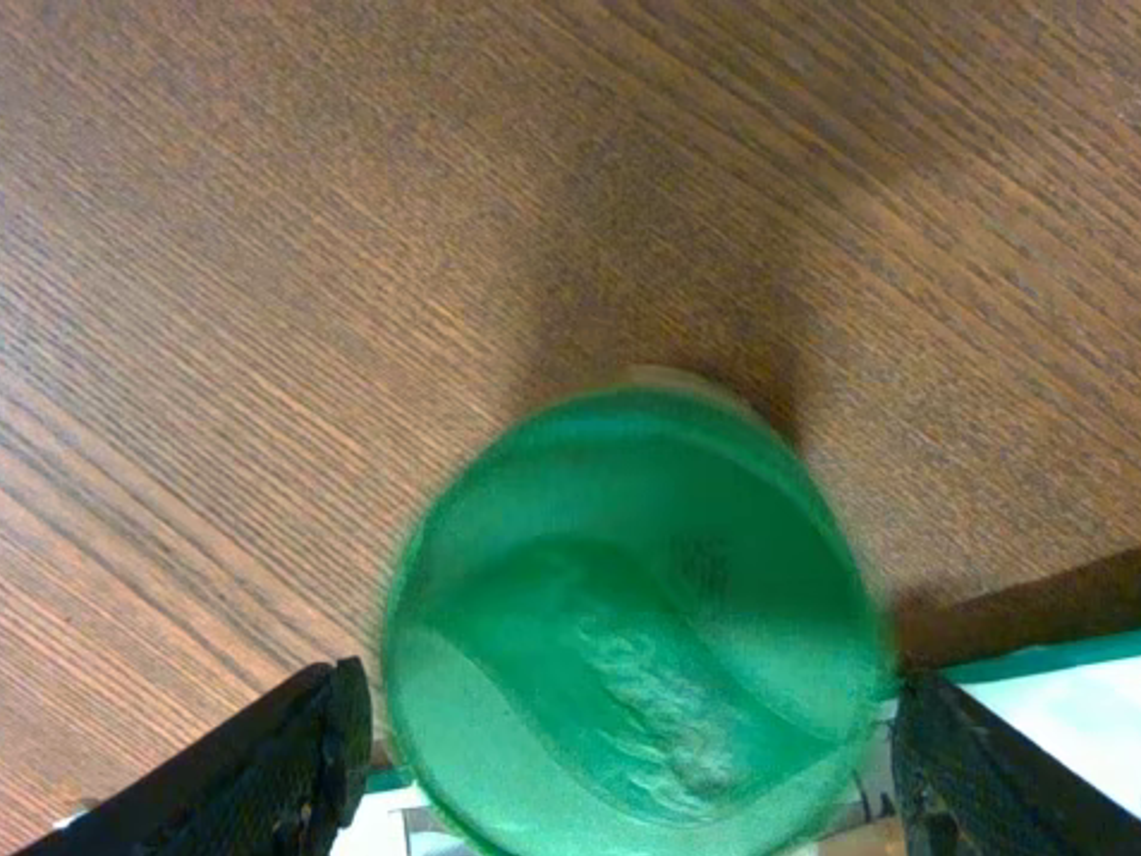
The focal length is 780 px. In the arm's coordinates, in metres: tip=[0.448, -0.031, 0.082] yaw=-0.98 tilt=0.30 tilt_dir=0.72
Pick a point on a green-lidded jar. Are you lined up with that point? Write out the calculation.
Green-lidded jar: at (630, 632)
Where the gripper would land: (609, 705)
Gap right in the image ≈ 0.003 m
Gap up in the image ≈ 0.010 m
Image right, in the arm's axes = (cos(yaw), sin(yaw)) = (cos(-0.98), sin(-0.98)) = (0.557, -0.830)
Image up, in the arm's axes = (-sin(yaw), cos(yaw)) = (0.830, 0.557)
Move = gap right × image right + gap up × image up = 0.003 × (0.557, -0.830) + 0.010 × (0.830, 0.557) = (0.010, 0.003) m
Goal = tip + move = (0.448, -0.031) + (0.010, 0.003) = (0.458, -0.028) m
Distance to move = √(0.010² + 0.003²) = 0.010 m
Lined up (within 0.02 m)? 0.010 < 0.02, so yes
